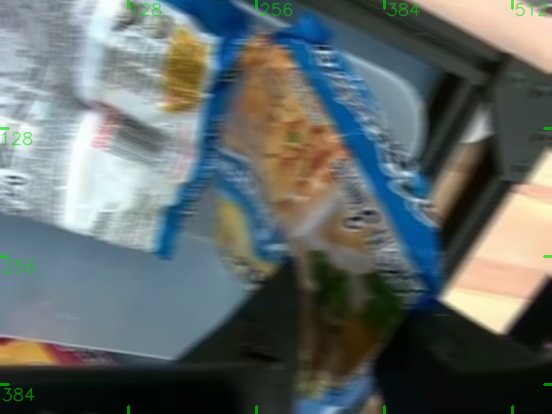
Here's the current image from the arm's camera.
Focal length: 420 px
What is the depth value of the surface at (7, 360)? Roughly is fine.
approx. 238 millimeters

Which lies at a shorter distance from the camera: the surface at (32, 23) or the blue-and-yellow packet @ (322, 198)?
the blue-and-yellow packet @ (322, 198)

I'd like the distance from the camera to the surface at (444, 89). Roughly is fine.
approx. 222 millimeters

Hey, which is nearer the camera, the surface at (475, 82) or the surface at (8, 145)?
the surface at (8, 145)

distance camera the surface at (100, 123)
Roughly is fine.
approx. 177 millimeters

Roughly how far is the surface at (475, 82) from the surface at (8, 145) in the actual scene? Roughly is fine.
approx. 217 millimeters

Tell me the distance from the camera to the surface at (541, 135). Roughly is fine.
approx. 232 millimeters

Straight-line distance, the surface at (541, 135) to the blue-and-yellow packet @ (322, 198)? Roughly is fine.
approx. 199 millimeters

